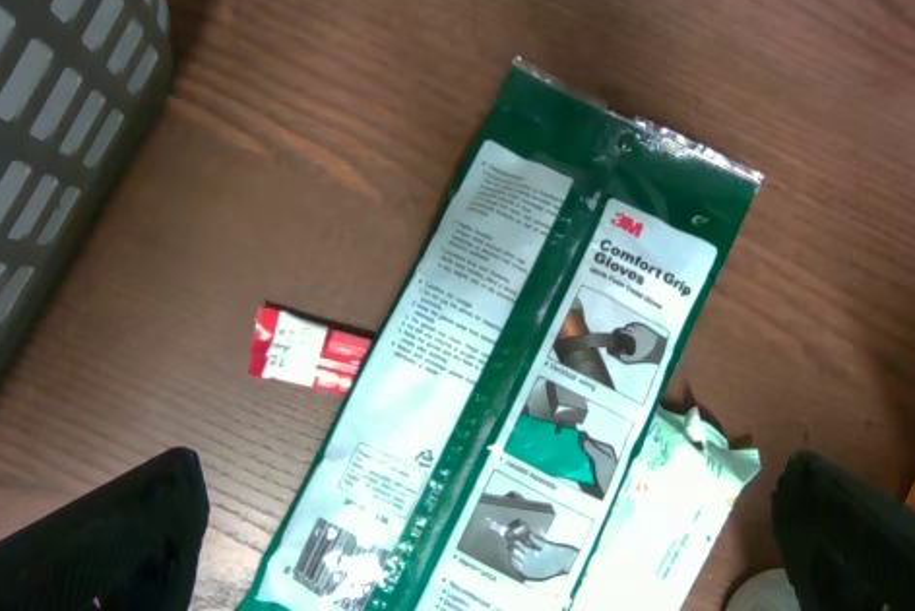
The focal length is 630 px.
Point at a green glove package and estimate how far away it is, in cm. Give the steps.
Position in the image: (448, 514)
Edges: (381, 332), (633, 457)
Span in the image = √((633 - 381)² + (457 - 332)²) = 281 px
Real span ≈ 13.0 cm
Depth = focal length × real span / span in the image = 630 × 13.0 / 281 = 29.1 cm
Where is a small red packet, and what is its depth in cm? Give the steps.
Position in the image: (311, 352)
Edges: (254, 338), (360, 365)
Span in the image = √((360 - 254)² + (365 - 338)²) = 109 px
Real span ≈ 5.2 cm
Depth = focal length × real span / span in the image = 630 × 5.2 / 109 = 30.1 cm
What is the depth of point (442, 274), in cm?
30.2
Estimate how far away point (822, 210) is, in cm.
35.2
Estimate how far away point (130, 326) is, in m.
0.301
